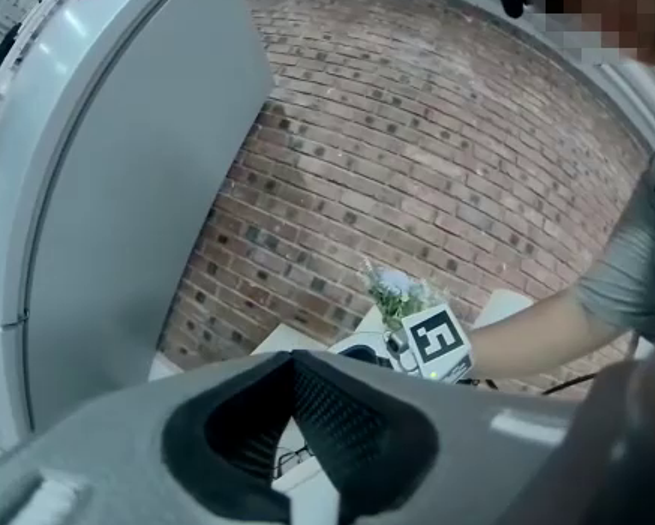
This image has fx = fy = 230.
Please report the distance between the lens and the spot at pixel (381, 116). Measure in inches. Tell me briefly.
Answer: The distance from the camera to the spot at pixel (381, 116) is 28.2 inches.
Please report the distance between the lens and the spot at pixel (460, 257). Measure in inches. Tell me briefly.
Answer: The distance from the camera to the spot at pixel (460, 257) is 28.3 inches.
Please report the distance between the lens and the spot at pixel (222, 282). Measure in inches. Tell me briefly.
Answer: The distance from the camera to the spot at pixel (222, 282) is 29.4 inches.
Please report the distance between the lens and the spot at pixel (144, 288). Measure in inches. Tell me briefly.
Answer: The distance from the camera to the spot at pixel (144, 288) is 20.2 inches.
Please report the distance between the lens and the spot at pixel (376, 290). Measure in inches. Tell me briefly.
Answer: The distance from the camera to the spot at pixel (376, 290) is 21.0 inches.
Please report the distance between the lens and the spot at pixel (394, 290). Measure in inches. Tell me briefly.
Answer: The distance from the camera to the spot at pixel (394, 290) is 19.8 inches.
